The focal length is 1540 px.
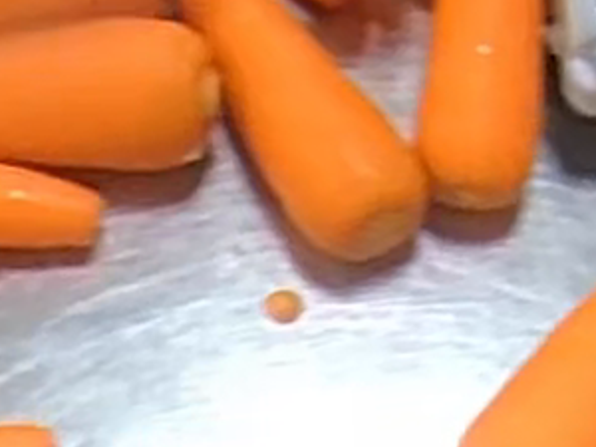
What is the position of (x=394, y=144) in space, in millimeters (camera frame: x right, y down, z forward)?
(33, -27, 529)

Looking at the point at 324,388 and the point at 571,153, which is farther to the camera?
the point at 571,153

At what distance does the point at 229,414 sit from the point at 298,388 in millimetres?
25

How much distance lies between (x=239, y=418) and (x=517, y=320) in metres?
0.102

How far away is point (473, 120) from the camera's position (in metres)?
0.541

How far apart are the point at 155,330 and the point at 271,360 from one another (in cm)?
4.2

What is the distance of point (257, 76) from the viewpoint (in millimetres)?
550

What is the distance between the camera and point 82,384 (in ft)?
1.730

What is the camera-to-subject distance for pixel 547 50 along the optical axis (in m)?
0.557

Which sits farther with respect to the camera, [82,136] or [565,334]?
[82,136]

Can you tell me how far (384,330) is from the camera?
1.754 feet

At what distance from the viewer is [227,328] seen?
1.762 feet

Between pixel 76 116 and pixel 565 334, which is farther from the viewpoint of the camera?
pixel 76 116

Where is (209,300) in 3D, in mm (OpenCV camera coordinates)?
(-31, 27, 543)

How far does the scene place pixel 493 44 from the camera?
0.547 meters

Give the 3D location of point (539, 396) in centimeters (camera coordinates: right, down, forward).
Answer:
(7.6, 5.5, 48.3)

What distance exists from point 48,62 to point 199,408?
136mm

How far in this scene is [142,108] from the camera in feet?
1.803

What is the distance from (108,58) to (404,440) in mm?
170

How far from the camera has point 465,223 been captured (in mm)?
562

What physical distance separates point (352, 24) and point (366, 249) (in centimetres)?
12.2
